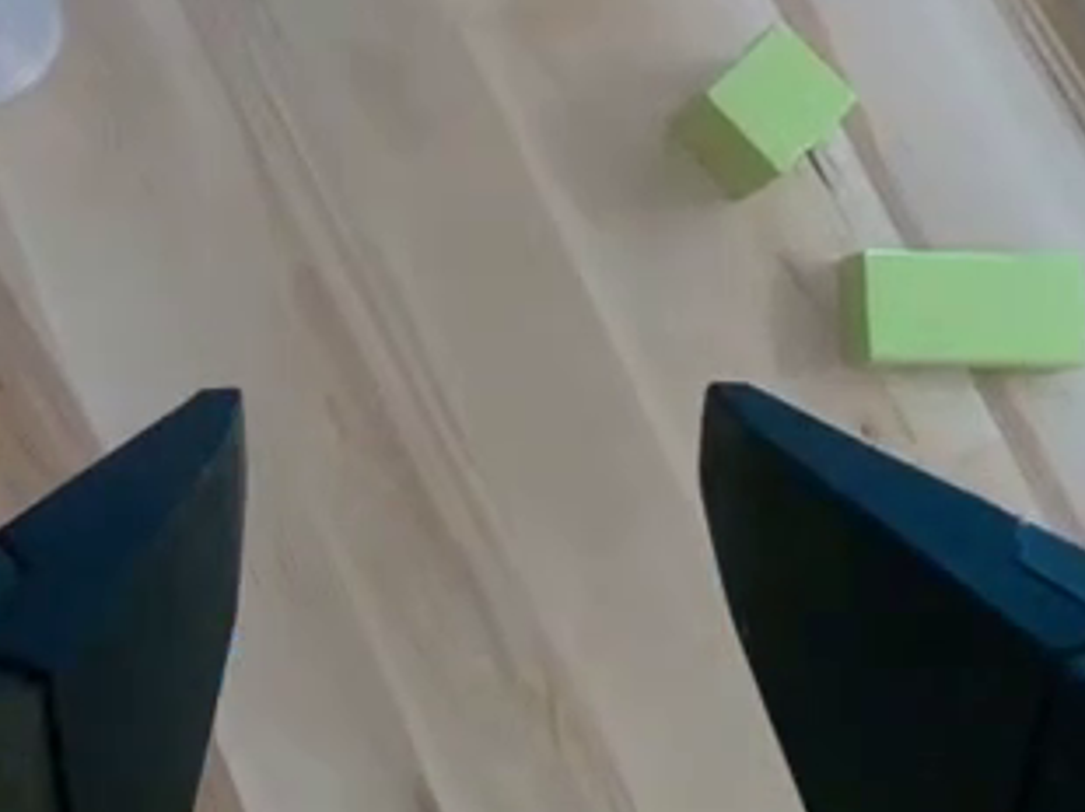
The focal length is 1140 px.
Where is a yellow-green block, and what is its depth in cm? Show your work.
Pixel: (981, 309)
Edges: (964, 253), (964, 365)
Size in the image = 365 - 253 = 112 px
Physical size ~ 3.0 cm
Distance from the camera = focal length * physical size / size in the image = 1140 * 3.0 / 112 = 30.5 cm
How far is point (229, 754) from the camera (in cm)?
27.9
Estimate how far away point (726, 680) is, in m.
0.291
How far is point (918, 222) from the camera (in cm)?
32.0
